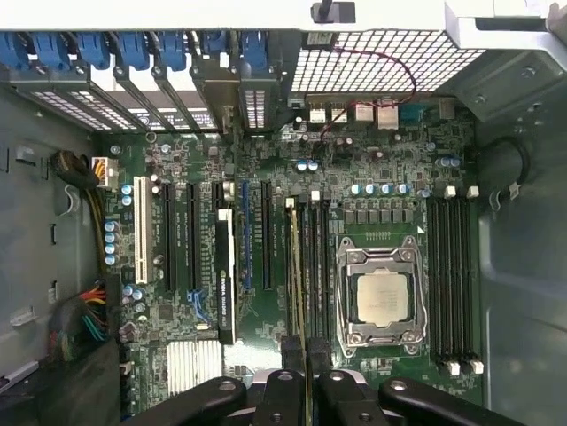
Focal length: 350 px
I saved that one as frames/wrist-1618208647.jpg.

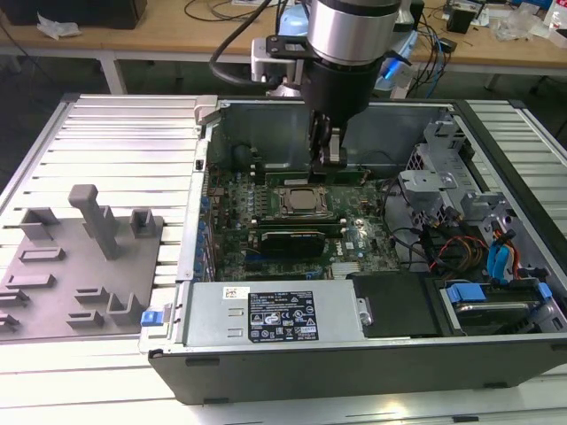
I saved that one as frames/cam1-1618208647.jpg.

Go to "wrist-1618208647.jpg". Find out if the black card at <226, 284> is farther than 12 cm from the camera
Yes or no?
Yes
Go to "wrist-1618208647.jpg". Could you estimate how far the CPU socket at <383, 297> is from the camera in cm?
29.6 cm from the camera.
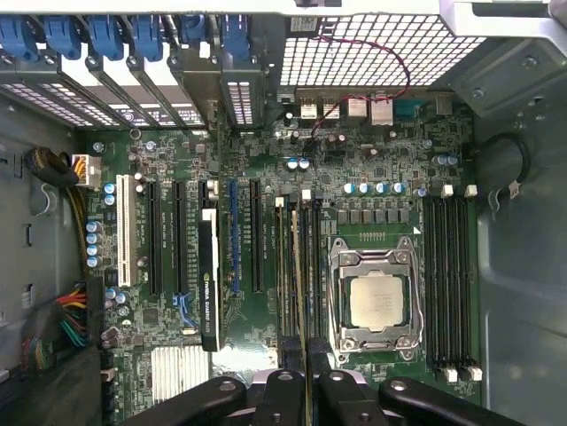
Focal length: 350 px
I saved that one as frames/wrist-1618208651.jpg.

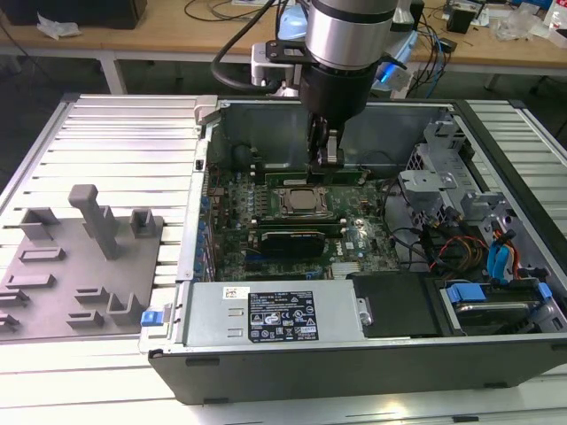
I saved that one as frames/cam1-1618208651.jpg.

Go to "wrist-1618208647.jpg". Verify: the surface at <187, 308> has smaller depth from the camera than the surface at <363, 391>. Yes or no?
No
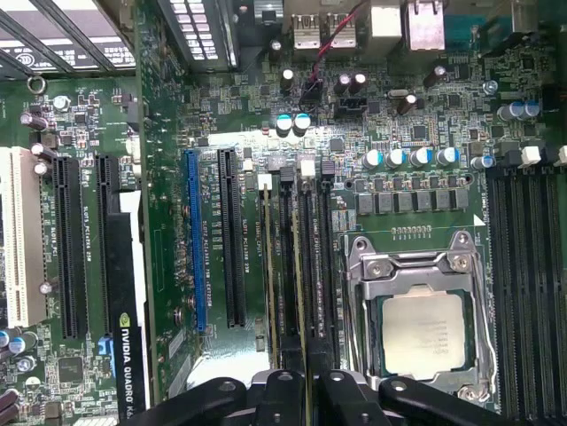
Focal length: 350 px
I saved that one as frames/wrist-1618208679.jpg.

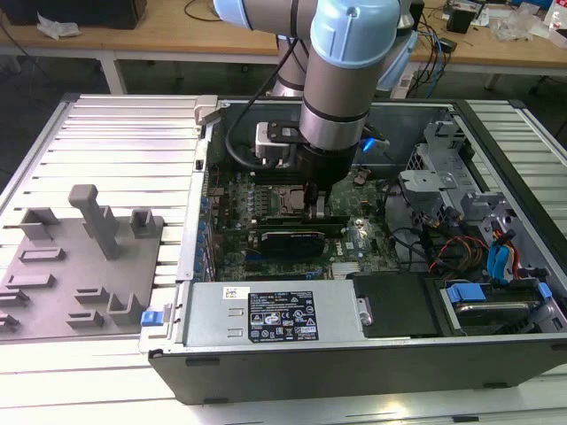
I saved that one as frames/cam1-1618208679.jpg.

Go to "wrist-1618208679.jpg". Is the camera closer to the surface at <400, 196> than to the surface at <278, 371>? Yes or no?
No
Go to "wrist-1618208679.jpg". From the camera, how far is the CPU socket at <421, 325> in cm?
Estimated at 18.1 cm.
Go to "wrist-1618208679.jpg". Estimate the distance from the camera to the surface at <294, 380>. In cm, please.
It's roughly 11.4 cm from the lens.
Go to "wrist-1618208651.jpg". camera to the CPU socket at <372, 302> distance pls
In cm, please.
That's 28.4 cm.
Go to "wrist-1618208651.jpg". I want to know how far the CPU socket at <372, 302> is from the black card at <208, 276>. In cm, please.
Roughly 14.1 cm.
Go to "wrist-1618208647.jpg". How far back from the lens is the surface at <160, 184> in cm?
29.2 cm, roughly.
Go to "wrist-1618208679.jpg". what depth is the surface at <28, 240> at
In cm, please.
16.8 cm from the camera.
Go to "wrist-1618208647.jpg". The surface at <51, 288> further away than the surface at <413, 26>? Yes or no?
Yes
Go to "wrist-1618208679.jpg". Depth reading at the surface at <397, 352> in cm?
Roughly 18.1 cm.
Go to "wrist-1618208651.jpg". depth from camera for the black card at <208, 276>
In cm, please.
21.6 cm from the camera.
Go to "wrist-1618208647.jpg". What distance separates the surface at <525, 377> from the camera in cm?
Roughly 26.1 cm from the viewpoint.
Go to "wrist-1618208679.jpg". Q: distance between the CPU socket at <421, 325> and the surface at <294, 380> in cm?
Just about 9.6 cm.
